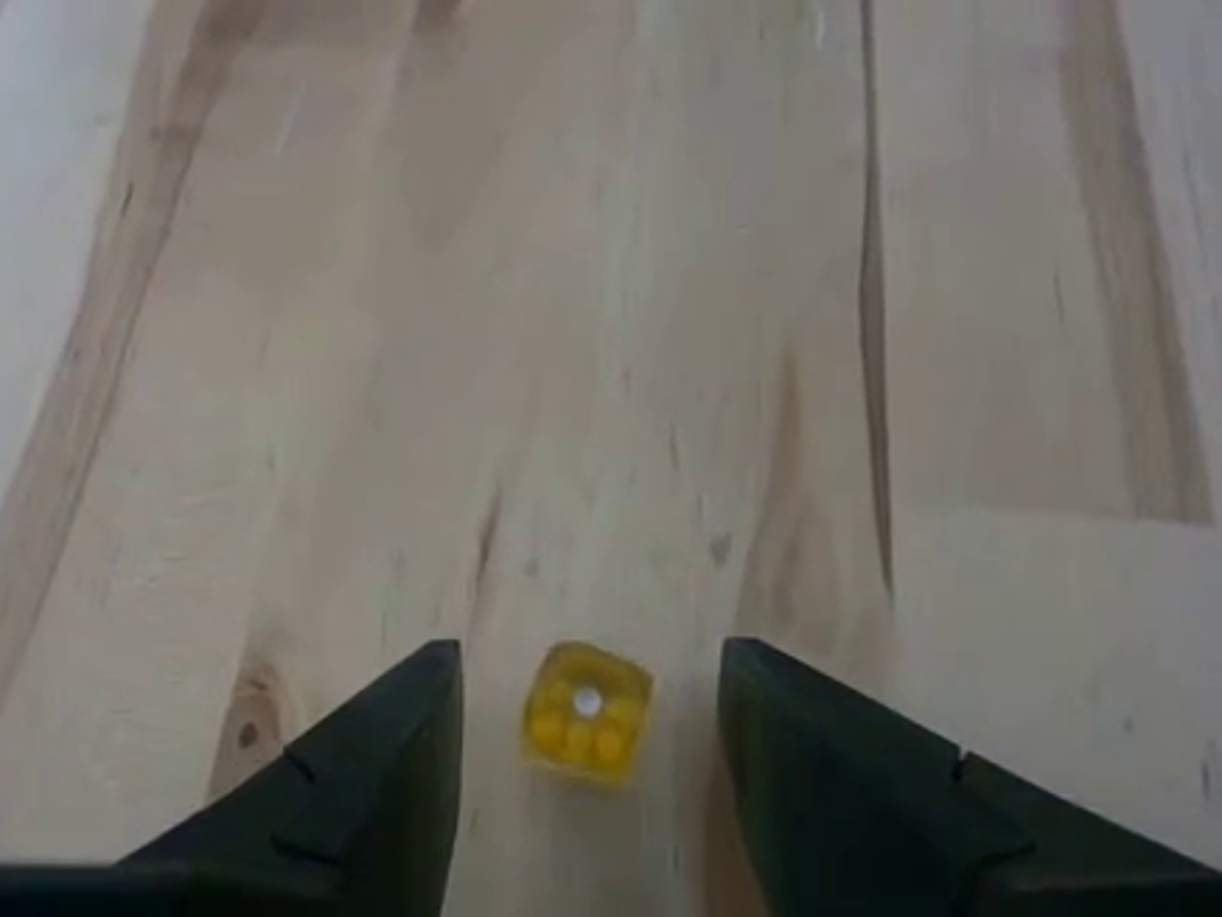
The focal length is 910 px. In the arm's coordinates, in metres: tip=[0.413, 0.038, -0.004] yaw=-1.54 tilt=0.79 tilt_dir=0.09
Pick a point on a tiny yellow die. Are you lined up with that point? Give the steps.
Tiny yellow die: pixel (584, 710)
Going straight down, the gripper lands at: (598, 674)
Gap right in the image ≈ -0.001 m
Gap up in the image ≈ -0.005 m
Image right, in the arm's axes = (cos(yaw), sin(yaw)) = (cos(-1.54), sin(-1.54)) = (0.031, -1.000)
Image up, in the arm's axes = (-sin(yaw), cos(yaw)) = (1.000, 0.031)
Move = gap right × image right + gap up × image up = -0.001 × (0.031, -1.000) + (-0.005) × (1.000, 0.031) = (-0.005, 0.001) m
Goal = tip + move = (0.413, 0.038) + (-0.005, 0.001) = (0.408, 0.039) m
Distance to move = √((-0.005)² + 0.001²) = 0.005 m
Lined up (within 0.02 m)? 0.005 < 0.02, so yes
